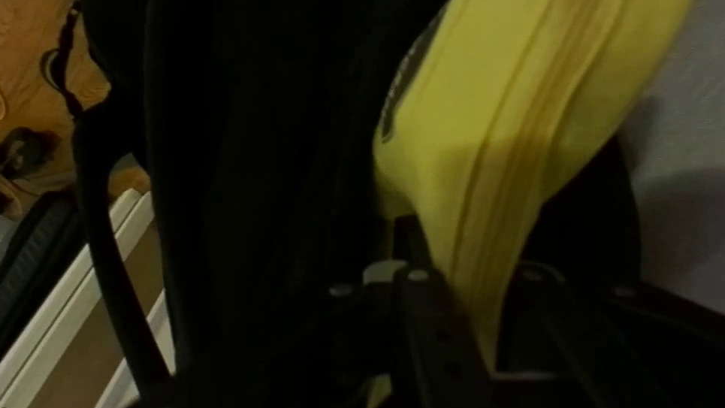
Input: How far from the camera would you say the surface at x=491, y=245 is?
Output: It's about 13.0 centimetres away.
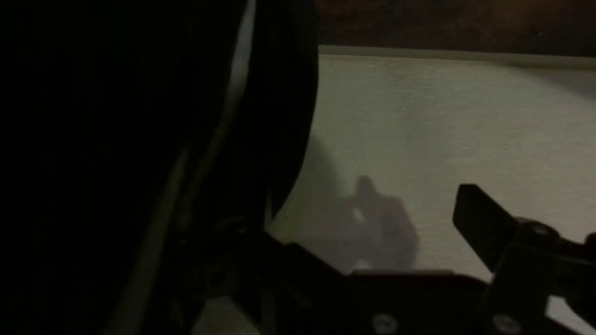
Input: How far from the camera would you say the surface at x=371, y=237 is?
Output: It's about 32.4 centimetres away.
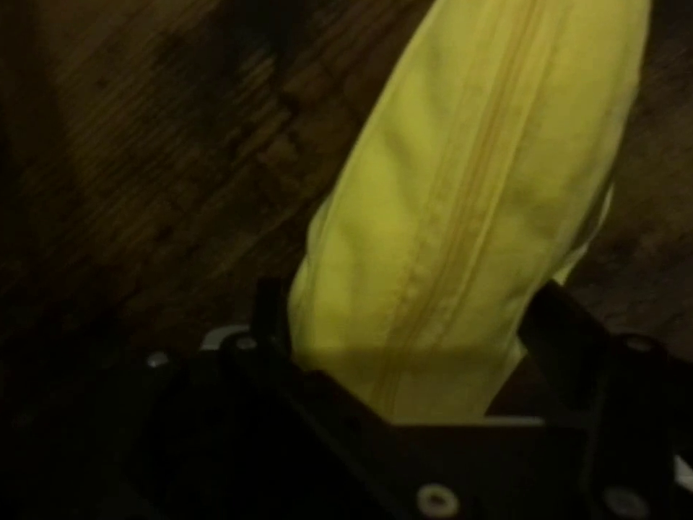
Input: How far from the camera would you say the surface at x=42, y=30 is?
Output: It's about 13.8 centimetres away.
